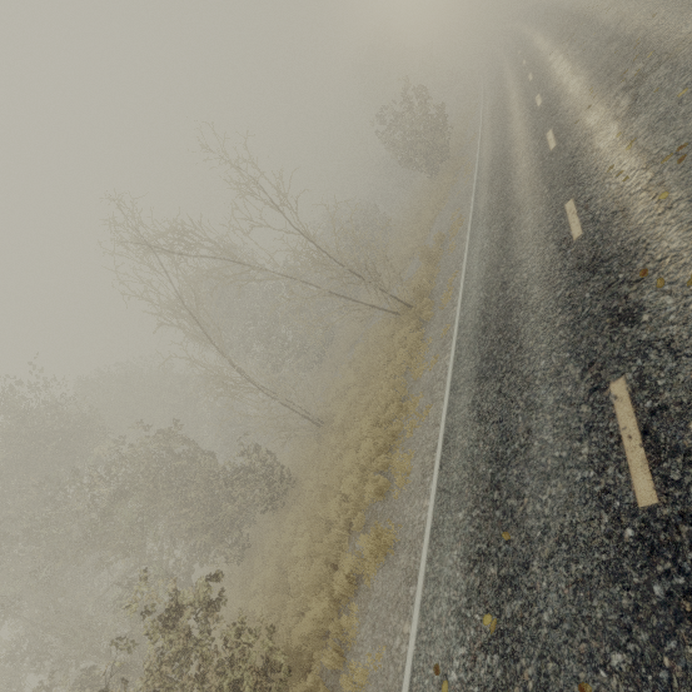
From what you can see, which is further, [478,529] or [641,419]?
[478,529]

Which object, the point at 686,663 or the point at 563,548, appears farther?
the point at 563,548

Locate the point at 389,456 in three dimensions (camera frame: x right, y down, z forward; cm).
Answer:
(105, 270, 996)

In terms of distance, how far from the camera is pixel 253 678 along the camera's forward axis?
749 cm

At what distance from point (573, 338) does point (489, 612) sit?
3.66 meters

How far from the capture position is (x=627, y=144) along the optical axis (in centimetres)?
735

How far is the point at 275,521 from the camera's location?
16.7 meters

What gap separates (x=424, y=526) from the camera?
708 centimetres

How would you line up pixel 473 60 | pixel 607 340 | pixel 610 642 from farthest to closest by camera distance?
pixel 473 60 → pixel 607 340 → pixel 610 642

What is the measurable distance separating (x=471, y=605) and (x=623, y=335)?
12.2ft

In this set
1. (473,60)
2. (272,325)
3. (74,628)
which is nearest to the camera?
(74,628)

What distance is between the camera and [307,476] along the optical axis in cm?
1582

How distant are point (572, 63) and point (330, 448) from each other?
15602 mm

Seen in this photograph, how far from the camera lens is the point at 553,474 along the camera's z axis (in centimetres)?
480

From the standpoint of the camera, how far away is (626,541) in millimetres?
3668

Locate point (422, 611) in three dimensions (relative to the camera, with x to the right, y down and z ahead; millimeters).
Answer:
(1055, 3712, 5738)

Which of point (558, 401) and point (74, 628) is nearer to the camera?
point (558, 401)

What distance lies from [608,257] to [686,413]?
3.06 m

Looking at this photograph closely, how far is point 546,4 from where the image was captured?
26.6 meters
